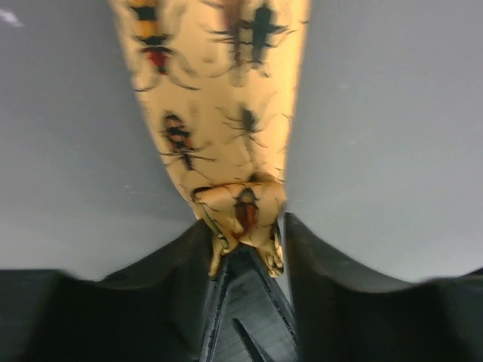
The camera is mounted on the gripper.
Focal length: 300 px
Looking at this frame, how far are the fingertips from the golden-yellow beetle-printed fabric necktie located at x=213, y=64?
The golden-yellow beetle-printed fabric necktie located at x=213, y=64 sits 84 mm from the gripper's fingertips.
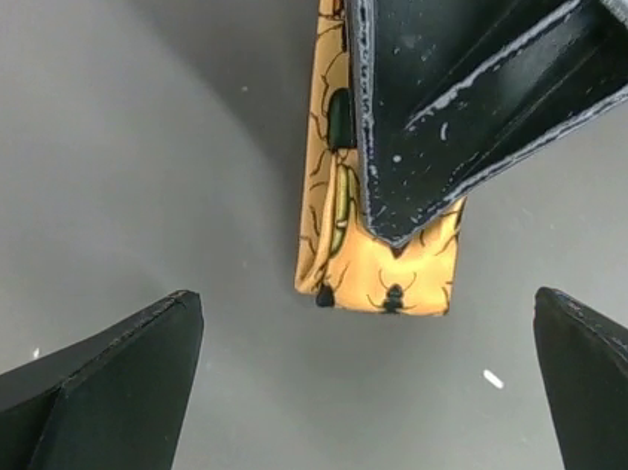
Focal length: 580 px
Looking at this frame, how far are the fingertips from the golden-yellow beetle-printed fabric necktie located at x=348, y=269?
The golden-yellow beetle-printed fabric necktie located at x=348, y=269 sits 23 mm from the gripper's fingertips.
